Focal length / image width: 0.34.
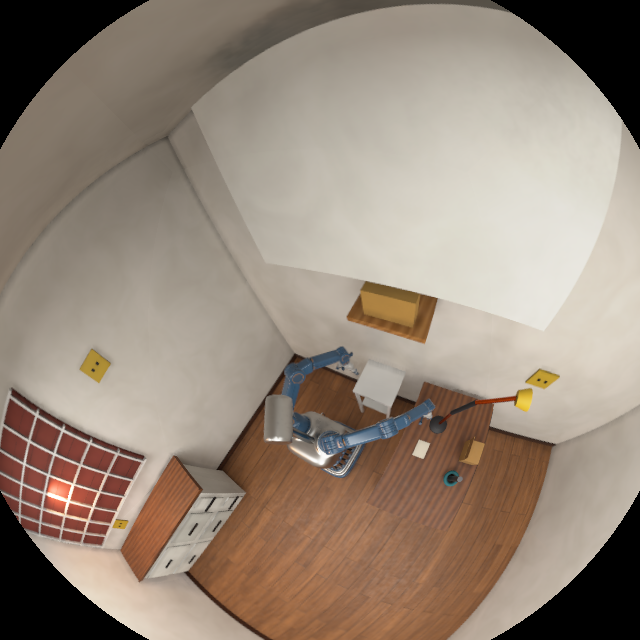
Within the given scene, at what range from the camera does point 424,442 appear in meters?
1.232

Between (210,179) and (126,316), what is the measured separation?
103.4 centimetres

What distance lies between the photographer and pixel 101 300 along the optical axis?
0.861m

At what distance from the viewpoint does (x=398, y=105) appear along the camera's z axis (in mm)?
262

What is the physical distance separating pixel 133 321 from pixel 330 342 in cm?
162.6

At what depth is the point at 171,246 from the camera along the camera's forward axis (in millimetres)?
1203

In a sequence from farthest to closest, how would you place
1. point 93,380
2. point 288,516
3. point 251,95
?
point 288,516, point 93,380, point 251,95

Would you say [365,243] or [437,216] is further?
[365,243]

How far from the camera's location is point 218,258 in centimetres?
156.7

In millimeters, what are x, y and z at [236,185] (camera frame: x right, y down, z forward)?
(-309, -498, 662)

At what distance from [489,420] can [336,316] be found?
56.37 inches

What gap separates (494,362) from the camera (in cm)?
99.4

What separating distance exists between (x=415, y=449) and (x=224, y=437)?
1.997 m

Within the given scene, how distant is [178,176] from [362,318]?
4.956ft

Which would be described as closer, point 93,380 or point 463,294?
point 463,294

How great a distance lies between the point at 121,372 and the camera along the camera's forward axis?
1051 mm

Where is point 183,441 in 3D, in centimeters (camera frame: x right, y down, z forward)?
(-132.2, 117.7, 159.9)

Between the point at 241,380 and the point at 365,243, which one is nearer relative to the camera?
the point at 365,243

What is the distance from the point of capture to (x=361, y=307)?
1000 mm

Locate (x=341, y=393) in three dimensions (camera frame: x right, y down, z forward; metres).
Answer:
(0.250, 0.854, 2.436)

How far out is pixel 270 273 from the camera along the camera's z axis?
1576 mm

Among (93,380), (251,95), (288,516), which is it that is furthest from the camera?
(288,516)

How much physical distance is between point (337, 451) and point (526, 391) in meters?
0.972
